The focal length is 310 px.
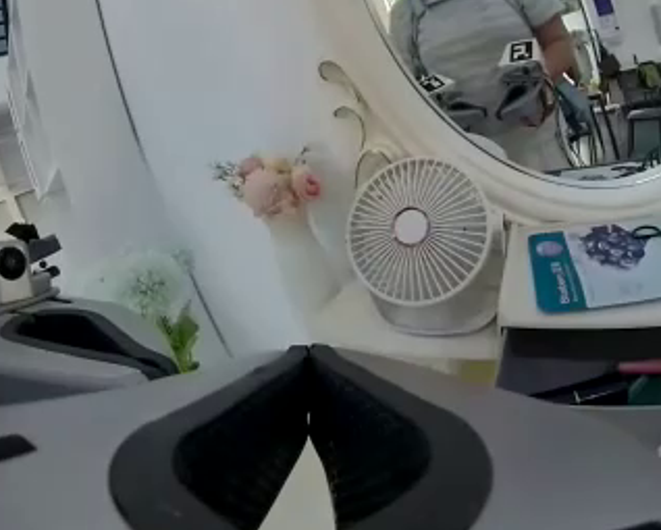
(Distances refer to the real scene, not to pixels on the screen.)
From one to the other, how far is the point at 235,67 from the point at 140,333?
0.54 m

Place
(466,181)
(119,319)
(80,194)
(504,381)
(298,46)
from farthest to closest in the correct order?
1. (80,194)
2. (298,46)
3. (466,181)
4. (504,381)
5. (119,319)

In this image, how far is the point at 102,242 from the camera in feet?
2.53

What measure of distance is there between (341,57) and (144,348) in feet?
1.20

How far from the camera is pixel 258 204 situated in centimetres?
44.1

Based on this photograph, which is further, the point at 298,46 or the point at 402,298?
the point at 298,46

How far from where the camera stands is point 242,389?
8.3 cm

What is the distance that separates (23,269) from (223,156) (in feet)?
1.81

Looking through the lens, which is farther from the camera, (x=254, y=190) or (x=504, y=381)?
(x=254, y=190)

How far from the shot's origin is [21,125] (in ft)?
2.97

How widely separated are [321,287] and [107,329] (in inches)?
15.52

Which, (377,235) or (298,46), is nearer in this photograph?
(377,235)

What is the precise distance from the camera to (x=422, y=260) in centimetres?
29.7

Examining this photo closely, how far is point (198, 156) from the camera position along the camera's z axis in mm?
671

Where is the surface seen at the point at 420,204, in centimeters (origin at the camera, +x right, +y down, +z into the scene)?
(9.0, -5.8, 30.2)

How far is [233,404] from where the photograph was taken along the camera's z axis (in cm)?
7.6

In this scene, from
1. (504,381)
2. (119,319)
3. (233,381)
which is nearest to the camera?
(233,381)

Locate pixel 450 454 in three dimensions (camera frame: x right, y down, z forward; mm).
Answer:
(24, 38, 60)

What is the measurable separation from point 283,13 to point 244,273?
1.987ft

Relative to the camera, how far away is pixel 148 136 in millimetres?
760

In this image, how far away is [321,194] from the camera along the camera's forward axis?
41.9 centimetres

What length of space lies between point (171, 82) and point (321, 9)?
1.598ft

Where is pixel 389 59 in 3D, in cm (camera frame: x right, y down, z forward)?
(7.5, -24.1, 32.0)
